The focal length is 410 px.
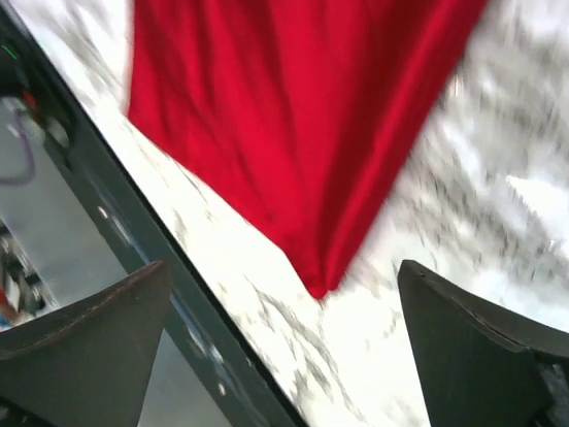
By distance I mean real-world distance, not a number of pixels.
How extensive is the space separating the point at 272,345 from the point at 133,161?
215 millimetres

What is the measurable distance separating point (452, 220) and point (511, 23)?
0.091 meters

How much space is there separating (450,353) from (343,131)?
5.64 inches

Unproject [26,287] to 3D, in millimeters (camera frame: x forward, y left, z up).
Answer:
(815, 513, -147)

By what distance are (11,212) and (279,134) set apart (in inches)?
27.83

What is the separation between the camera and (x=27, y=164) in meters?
0.587

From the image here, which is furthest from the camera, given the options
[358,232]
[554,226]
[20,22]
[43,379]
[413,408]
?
[20,22]

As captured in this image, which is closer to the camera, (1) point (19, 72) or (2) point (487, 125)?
(2) point (487, 125)

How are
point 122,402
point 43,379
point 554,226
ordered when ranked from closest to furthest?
point 43,379, point 122,402, point 554,226

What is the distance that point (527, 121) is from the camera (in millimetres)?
163

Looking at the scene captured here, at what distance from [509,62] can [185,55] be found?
8.06 inches

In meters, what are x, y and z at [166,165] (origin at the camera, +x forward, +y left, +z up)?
(0.356, 0.102, 0.042)

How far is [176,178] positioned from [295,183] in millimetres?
139

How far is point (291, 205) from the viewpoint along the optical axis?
26.8cm

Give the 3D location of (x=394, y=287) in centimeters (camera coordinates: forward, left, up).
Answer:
(24.2, -6.6, -4.5)

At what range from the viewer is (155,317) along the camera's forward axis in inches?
5.27

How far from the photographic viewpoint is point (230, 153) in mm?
288

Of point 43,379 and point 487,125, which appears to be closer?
point 43,379

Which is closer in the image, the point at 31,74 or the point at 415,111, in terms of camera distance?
the point at 415,111

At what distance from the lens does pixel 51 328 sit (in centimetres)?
8.8

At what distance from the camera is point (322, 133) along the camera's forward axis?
22.8 centimetres

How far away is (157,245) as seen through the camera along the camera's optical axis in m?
0.430

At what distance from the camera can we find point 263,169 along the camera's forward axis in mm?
272
